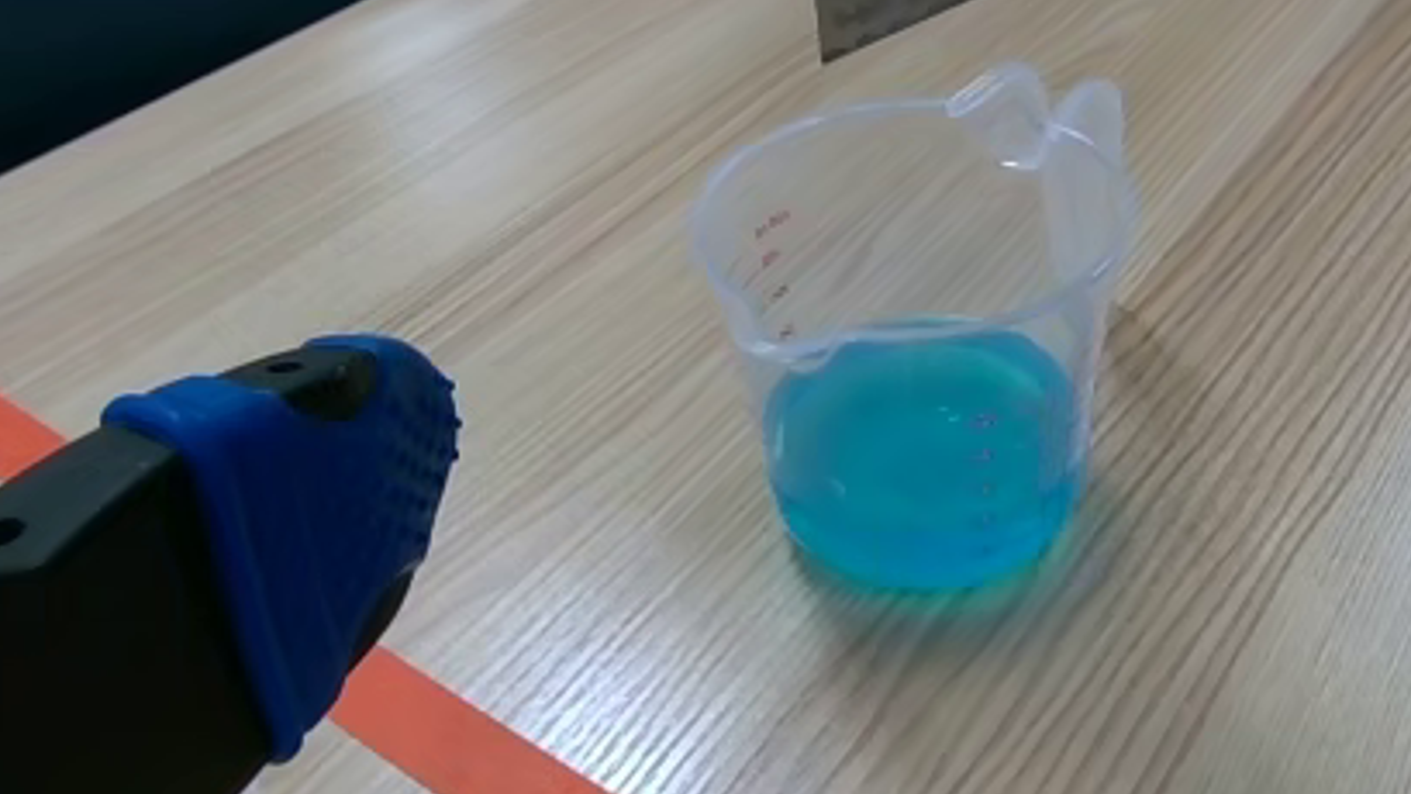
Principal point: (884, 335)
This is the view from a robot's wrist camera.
1. What is the position of the blue-liquid cup in centimeters, measured from the camera along the axes x forward, y left, z up?
34.0, -0.8, 2.1
